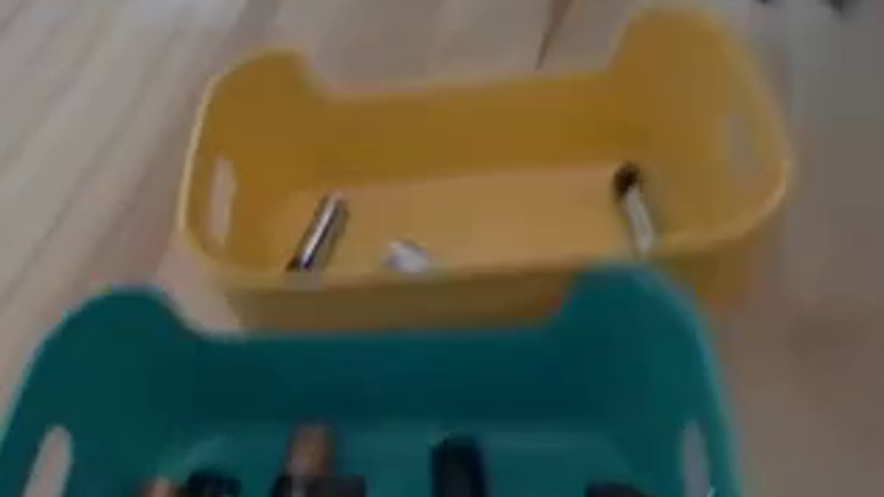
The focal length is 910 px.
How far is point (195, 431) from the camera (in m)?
0.249
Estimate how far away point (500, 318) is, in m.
0.231
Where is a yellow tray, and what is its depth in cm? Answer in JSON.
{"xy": [467, 167], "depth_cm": 30.1}
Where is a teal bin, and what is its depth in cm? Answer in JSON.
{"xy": [579, 394], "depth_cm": 23.9}
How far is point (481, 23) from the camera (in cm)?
38.2
